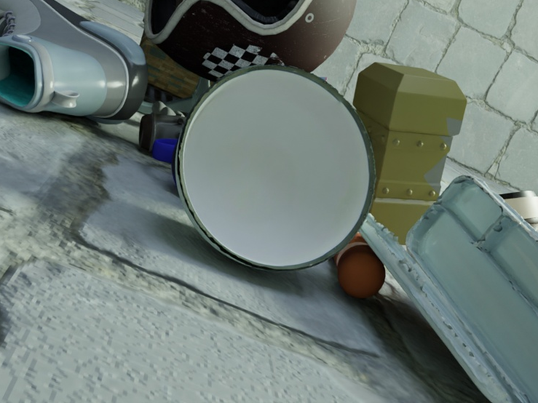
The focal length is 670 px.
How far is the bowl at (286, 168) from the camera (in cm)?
51.3
